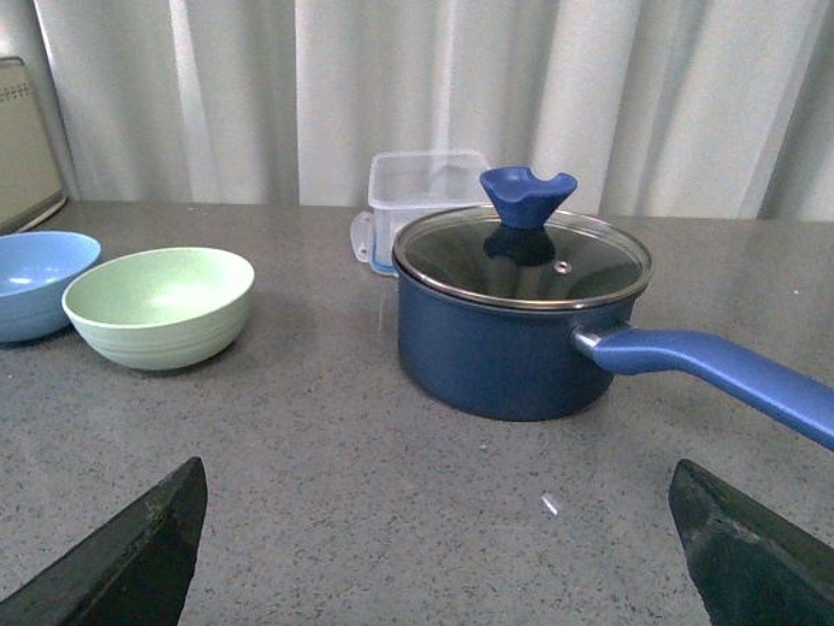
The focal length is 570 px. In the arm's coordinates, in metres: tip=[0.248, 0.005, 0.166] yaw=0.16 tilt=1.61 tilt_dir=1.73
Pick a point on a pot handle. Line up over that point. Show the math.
Pot handle: pixel (772, 388)
Where the gripper would land: below the picture
Gap right in the picture ≈ 0.158 m
Gap up in the picture ≈ 0.124 m
Picture right, in the arm's axes = (cos(yaw), sin(yaw)) = (cos(0.16), sin(0.16)) = (0.987, 0.159)
Picture up, in the arm's axes = (-sin(yaw), cos(yaw)) = (-0.159, 0.987)
Move = gap right × picture right + gap up × picture up = 0.158 × (0.987, 0.159) + 0.124 × (-0.159, 0.987) = (0.136, 0.148) m
Target = tip + move = (0.248, 0.005) + (0.136, 0.148) = (0.384, 0.153) m
Distance to move = √(0.136² + 0.148²) = 0.201 m
Already lined up (within 0.02 m)? 0.201 ≥ 0.02, so no
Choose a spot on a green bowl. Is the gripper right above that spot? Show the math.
Green bowl: pixel (156, 310)
Where the gripper would land: below the picture
Gap right in the picture ≈ -0.200 m
Gap up in the picture ≈ 0.353 m
Picture right, in the arm's axes = (cos(yaw), sin(yaw)) = (cos(0.16), sin(0.16)) = (0.987, 0.159)
Picture up, in the arm's axes = (-sin(yaw), cos(yaw)) = (-0.159, 0.987)
Move = gap right × picture right + gap up × picture up = -0.200 × (0.987, 0.159) + 0.353 × (-0.159, 0.987) = (-0.254, 0.317) m
Target = tip + move = (0.248, 0.005) + (-0.254, 0.317) = (-0.006, 0.322) m
Distance to move = √((-0.254)² + 0.317²) = 0.406 m
Lined up (within 0.02 m)? 0.406 ≥ 0.02, so no
